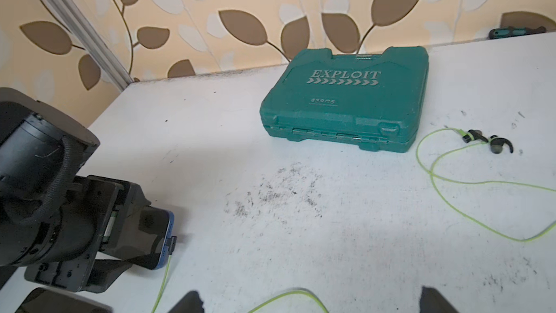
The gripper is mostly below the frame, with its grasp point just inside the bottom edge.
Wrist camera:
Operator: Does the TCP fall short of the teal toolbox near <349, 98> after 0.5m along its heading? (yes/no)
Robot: no
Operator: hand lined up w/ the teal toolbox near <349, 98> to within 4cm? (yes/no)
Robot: no
